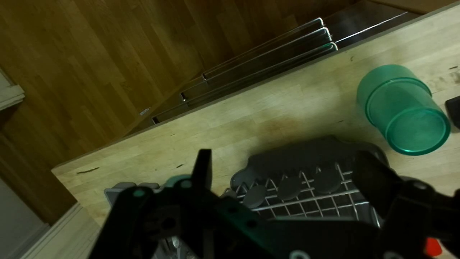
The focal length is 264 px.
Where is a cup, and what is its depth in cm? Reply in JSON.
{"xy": [399, 108], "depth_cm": 31.9}
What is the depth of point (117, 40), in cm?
151.6
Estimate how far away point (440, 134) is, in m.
0.302
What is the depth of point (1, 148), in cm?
226.9
